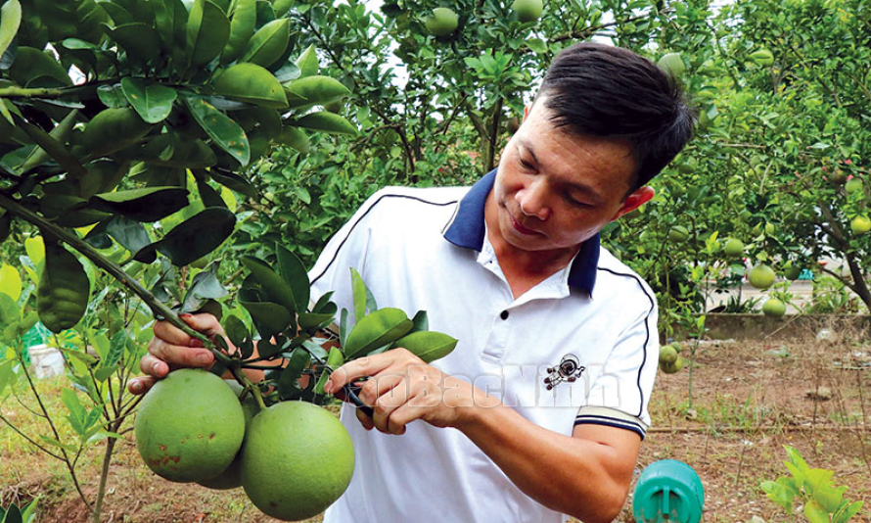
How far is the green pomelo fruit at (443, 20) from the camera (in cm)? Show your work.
Edges: (424, 22), (458, 22)
Real size ≈ 10.7 cm
Size in the image = 458 − 424 = 34 px
Focal length ≈ 730 px
Depth = focal length × real size ÷ size in the image = 730 × 10.7 ÷ 34 = 229.7 cm
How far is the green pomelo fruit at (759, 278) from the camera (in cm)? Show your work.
Edges: (747, 277), (775, 277)
Real size ≈ 14.3 cm
Size in the image = 775 − 747 = 28 px
Depth = focal length × real size ÷ size in the image = 730 × 14.3 ÷ 28 = 372.8 cm
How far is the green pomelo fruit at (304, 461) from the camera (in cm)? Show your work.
Edges: (297, 400), (297, 521)
Real size ≈ 13.3 cm
Size in the image = 521 − 400 = 121 px
Depth = focal length × real size ÷ size in the image = 730 × 13.3 ÷ 121 = 80.2 cm
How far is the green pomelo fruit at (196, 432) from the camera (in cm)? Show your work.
Edges: (189, 368), (189, 482)
Real size ≈ 12.2 cm
Size in the image = 482 − 368 = 114 px
Depth = focal length × real size ÷ size in the image = 730 × 12.2 ÷ 114 = 78.1 cm
